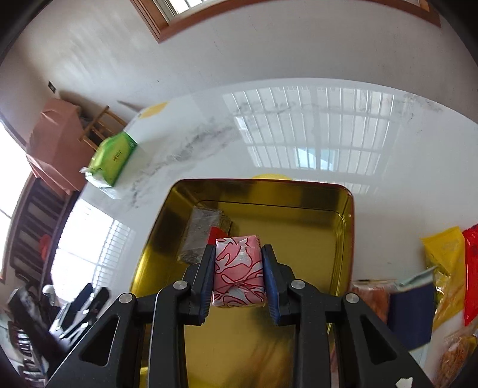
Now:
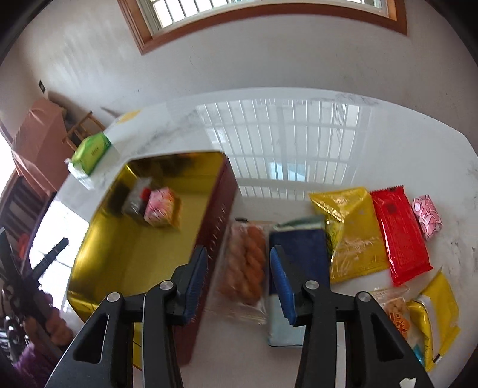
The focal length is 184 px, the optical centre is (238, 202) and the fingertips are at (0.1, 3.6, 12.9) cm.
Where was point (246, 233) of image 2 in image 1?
[372, 298]
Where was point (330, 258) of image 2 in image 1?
[435, 311]
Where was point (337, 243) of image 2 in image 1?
[443, 295]
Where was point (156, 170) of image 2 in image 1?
[213, 191]
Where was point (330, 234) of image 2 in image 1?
[438, 287]
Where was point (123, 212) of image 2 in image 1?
[181, 259]
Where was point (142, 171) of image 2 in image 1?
[196, 194]
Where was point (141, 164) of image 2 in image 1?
[192, 185]
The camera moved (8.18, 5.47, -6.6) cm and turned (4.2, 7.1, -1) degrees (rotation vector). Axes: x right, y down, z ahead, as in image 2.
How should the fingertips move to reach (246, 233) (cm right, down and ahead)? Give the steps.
Match in image 1: (372, 298)
Lens distortion: too large to triangulate
Depth: about 17.1 cm
Right of the camera = (x - centre x) * depth / focal length = (246 - 238) * 17.1 / 184 = 0.7 cm
Down from the camera = (y - centre y) * depth / focal length = (233 - 202) * 17.1 / 184 = 2.9 cm
From the fingertips = (right, down, depth) - fingertips = (0.7, 2.9, 17.1) - (0.1, 3.6, 12.9) = (0.6, -0.7, 4.2) cm
Would closing now pinch that exact spot? no
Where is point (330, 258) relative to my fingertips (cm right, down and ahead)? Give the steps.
Match in image 1: (435, 311)
Lens distortion: too large to triangulate
Depth: about 14.5 cm
Right of the camera: about 8.3 cm
Down from the camera: about 5.0 cm
From the fingertips = (right, down, depth) - fingertips = (8.3, 5.0, 14.5) - (0.1, 3.6, 12.9) = (8.2, 1.4, 1.6) cm
Would closing now pinch that exact spot? no
